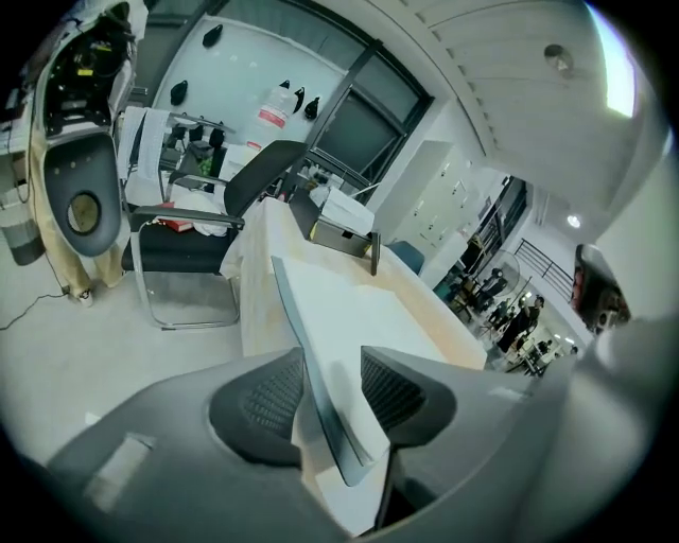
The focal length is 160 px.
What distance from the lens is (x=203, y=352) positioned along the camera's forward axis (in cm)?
62.0

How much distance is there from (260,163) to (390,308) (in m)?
0.80

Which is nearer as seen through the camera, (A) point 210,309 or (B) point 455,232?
(A) point 210,309

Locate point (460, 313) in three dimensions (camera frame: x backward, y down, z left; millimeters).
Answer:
(-2736, 893, -2534)

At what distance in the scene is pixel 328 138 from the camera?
4.928 feet

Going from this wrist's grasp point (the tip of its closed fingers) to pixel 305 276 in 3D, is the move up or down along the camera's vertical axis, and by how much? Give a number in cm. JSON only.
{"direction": "up", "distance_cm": 4.3}

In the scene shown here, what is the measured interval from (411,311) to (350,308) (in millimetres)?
217

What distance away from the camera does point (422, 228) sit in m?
1.55

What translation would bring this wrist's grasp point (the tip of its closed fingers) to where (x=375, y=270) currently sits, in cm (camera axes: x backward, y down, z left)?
(-31.4, -5.0, -9.5)

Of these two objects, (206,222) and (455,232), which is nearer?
(206,222)

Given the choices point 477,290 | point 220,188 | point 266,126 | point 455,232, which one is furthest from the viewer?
point 477,290

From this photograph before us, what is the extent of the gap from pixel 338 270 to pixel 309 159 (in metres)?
1.65

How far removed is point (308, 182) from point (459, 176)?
1.66m

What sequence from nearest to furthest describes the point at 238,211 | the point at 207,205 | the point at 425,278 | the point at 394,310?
the point at 394,310 < the point at 238,211 < the point at 207,205 < the point at 425,278

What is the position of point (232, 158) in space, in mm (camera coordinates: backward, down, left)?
(-826, -740, 689)

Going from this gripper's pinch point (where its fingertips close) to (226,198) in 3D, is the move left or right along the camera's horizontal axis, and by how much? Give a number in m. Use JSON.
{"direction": "left", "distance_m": 0.583}

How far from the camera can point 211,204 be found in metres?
0.67

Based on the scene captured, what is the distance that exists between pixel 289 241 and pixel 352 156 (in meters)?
1.93

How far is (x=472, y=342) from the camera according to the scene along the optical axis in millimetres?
447

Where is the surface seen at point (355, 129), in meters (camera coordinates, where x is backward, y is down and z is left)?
(-1.493, -1.615, -0.221)

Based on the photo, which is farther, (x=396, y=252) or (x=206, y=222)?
(x=396, y=252)

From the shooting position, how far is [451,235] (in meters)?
1.79

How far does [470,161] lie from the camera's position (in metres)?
1.20

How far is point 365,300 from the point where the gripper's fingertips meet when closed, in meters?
0.18

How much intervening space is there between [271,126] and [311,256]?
3.651ft

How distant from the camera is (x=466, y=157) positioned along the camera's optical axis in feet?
3.84

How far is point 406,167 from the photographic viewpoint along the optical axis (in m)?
1.50
